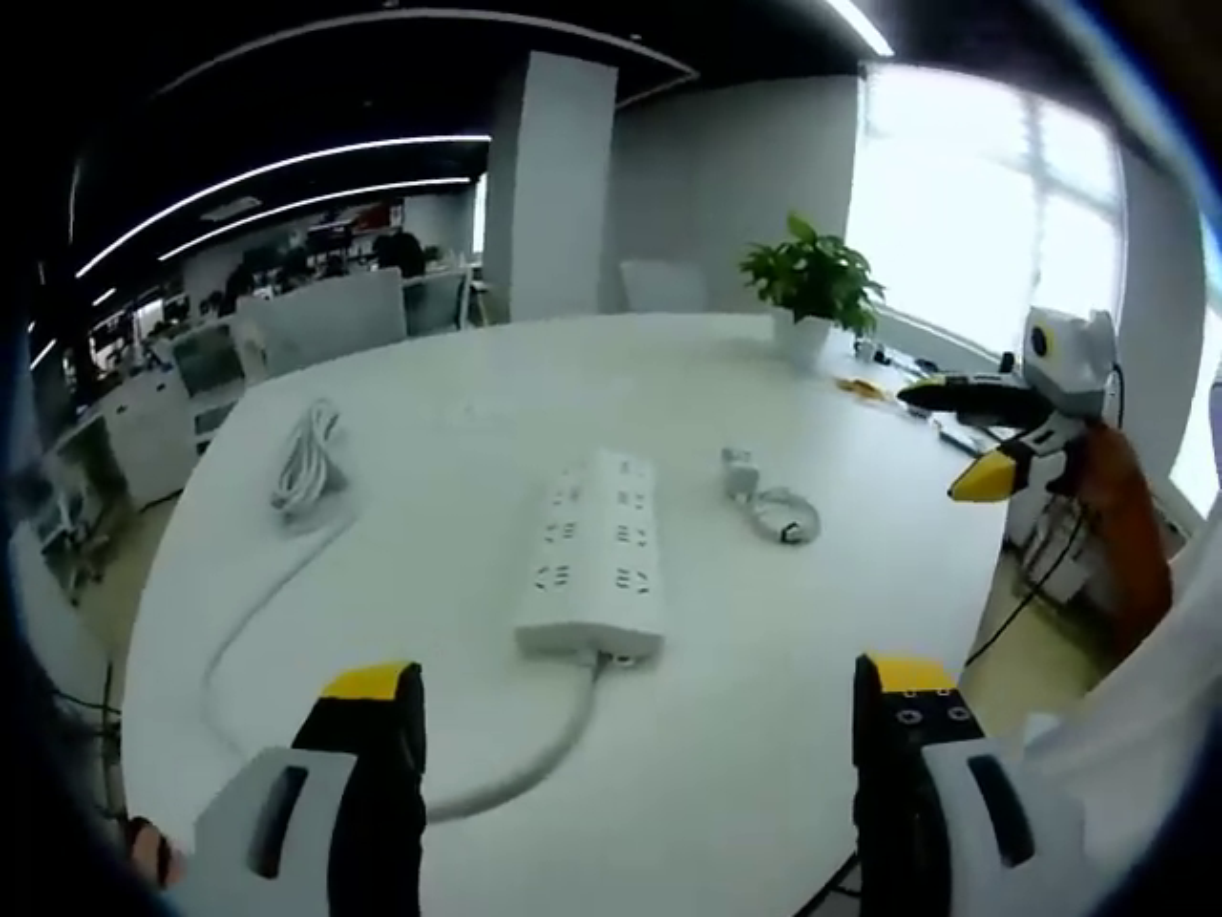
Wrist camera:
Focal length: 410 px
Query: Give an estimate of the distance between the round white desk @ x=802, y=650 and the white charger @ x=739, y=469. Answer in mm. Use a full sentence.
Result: The round white desk @ x=802, y=650 and the white charger @ x=739, y=469 are 185 millimetres apart.
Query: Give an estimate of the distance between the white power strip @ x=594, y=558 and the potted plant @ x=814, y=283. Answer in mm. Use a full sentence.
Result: The white power strip @ x=594, y=558 and the potted plant @ x=814, y=283 are 808 millimetres apart.
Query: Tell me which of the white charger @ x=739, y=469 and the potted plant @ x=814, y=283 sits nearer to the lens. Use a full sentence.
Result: Weighing the white charger @ x=739, y=469 against the potted plant @ x=814, y=283 for camera distance, the nearer is the white charger.
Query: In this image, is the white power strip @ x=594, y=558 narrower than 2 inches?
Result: No
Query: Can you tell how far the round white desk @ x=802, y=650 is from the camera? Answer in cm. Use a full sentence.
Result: The camera is separated from the round white desk @ x=802, y=650 by 24.1 centimetres.
